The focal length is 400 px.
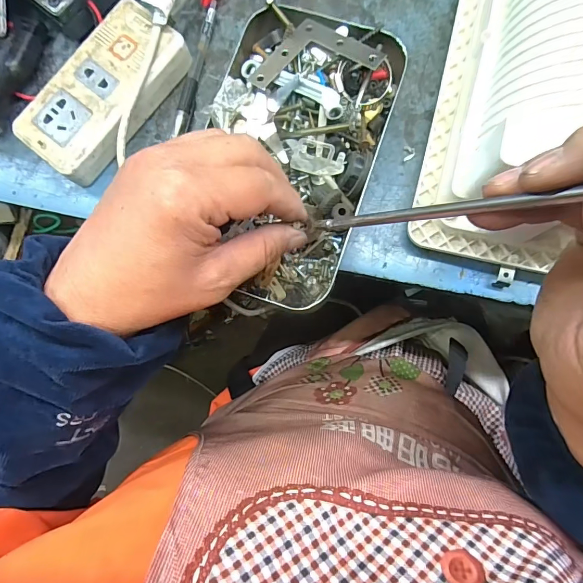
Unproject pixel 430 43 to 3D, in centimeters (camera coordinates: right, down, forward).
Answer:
(11.6, -20.8, 33.3)

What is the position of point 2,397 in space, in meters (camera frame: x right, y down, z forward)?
(-0.147, 0.054, 0.202)

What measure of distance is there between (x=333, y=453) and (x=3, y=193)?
355mm

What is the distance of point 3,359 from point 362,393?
0.786ft

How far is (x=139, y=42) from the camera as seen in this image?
0.319 metres

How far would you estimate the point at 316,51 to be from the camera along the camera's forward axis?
28.6 cm

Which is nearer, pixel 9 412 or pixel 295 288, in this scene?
pixel 9 412

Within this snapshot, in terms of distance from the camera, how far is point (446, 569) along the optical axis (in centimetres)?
16.8

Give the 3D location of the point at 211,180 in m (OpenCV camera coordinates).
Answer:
(-0.037, -0.051, 0.184)

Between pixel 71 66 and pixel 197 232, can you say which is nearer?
pixel 197 232

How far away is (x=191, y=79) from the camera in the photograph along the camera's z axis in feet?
1.113

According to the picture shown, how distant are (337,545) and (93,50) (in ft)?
1.278

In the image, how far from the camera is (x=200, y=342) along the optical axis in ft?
3.726

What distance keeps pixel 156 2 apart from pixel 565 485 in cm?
41.5

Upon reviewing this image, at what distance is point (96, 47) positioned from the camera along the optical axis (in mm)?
324

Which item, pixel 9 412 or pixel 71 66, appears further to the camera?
pixel 71 66

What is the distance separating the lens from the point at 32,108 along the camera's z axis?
321 mm

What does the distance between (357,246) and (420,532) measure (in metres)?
0.199

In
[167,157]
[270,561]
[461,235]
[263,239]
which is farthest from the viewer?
[461,235]

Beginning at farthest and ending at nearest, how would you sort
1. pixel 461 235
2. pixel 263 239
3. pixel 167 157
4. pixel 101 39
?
pixel 101 39, pixel 461 235, pixel 263 239, pixel 167 157

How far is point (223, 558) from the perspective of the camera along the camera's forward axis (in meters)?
0.165

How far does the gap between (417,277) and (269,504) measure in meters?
0.198

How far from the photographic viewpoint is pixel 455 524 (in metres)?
0.186
